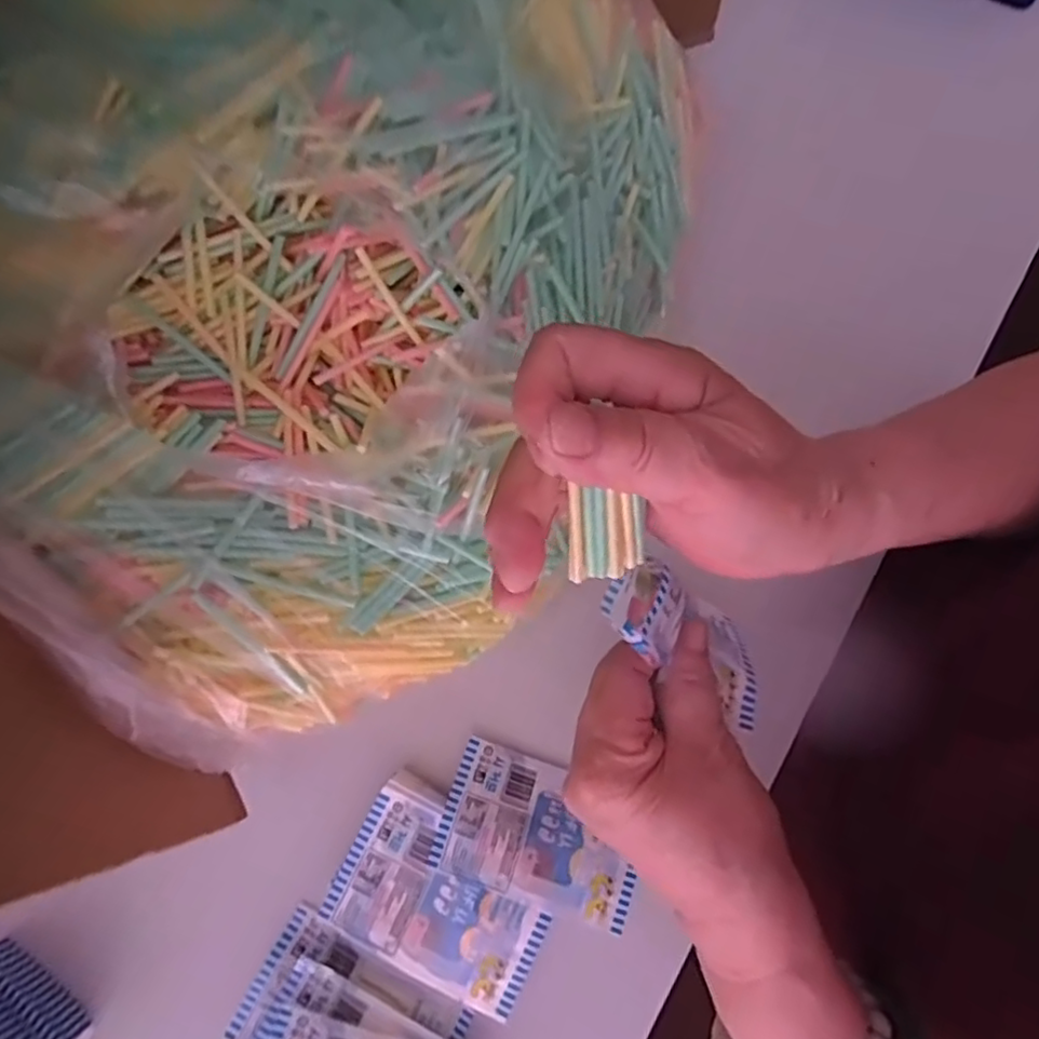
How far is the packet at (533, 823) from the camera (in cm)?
33.9
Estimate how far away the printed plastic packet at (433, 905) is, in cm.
32.9
